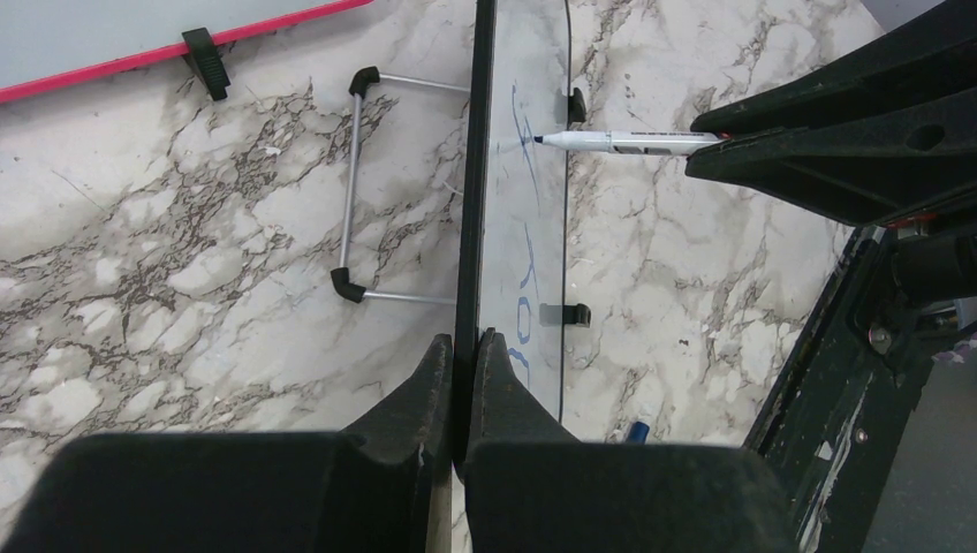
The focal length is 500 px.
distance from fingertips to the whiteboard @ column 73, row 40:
0.265 metres
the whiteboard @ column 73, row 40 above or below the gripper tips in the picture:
above
